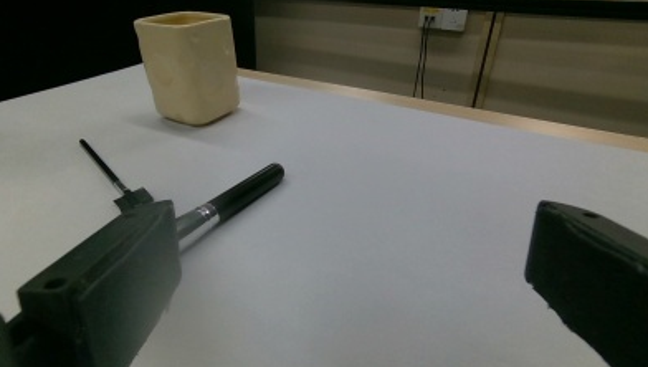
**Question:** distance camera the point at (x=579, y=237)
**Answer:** approximately 7.4 centimetres

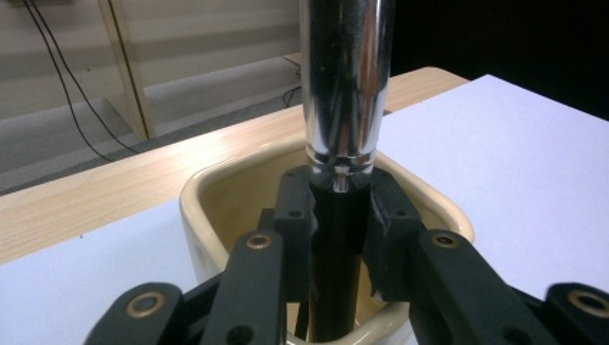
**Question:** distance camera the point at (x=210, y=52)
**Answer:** approximately 135.7 centimetres

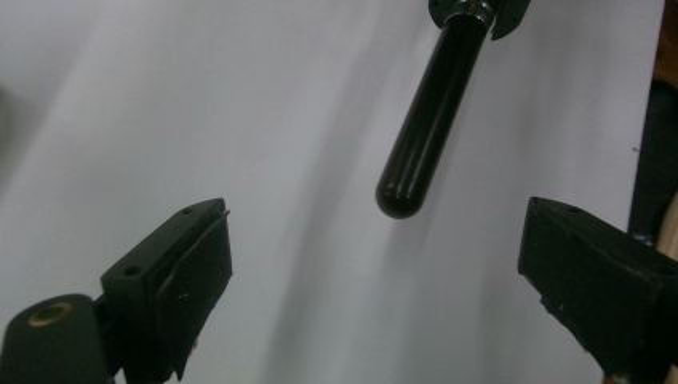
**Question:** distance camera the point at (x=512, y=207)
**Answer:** approximately 17.2 centimetres

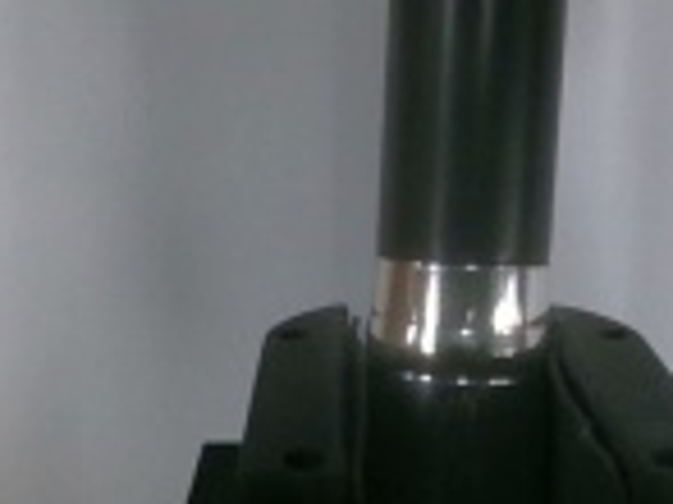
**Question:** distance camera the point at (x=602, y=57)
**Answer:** approximately 14.3 centimetres

